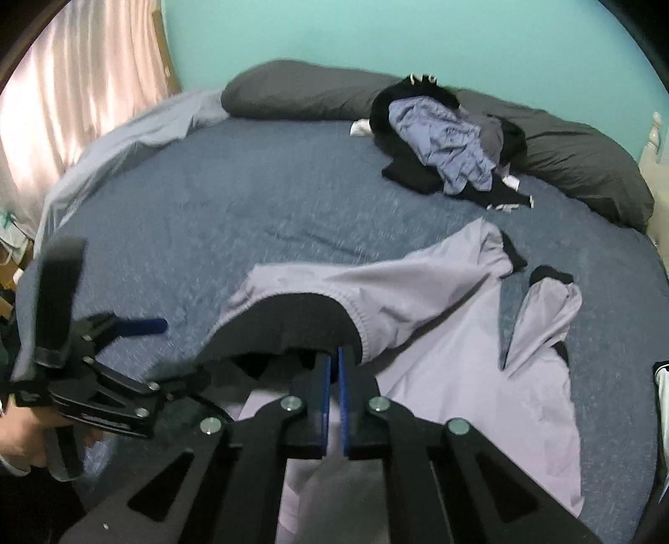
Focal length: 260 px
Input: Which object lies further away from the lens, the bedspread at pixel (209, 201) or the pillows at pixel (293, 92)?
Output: The pillows is the more distant one.
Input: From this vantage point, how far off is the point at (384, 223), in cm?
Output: Close to 41.3 centimeters.
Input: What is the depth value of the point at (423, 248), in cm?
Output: The point at (423, 248) sits about 37.6 centimeters away.
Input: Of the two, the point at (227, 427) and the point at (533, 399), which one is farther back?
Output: The point at (533, 399) is deeper.
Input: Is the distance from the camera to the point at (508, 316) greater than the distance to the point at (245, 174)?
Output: No.
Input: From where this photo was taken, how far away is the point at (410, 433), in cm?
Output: Somewhere near 6.5 centimeters.
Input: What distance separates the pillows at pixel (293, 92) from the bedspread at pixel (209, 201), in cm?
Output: About 58.9 centimeters.
